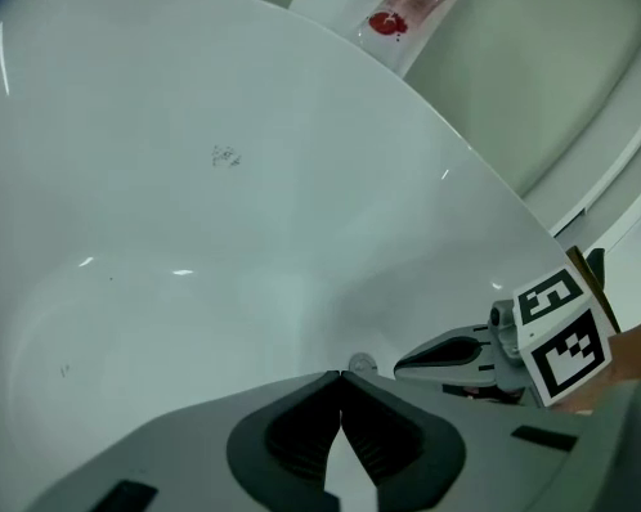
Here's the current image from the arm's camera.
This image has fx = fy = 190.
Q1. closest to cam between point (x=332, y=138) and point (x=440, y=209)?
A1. Point (x=332, y=138).

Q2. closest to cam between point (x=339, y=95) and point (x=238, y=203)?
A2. Point (x=339, y=95).

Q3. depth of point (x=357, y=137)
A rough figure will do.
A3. Close to 259 mm.

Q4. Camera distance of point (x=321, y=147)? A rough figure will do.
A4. Maybe 264 mm.

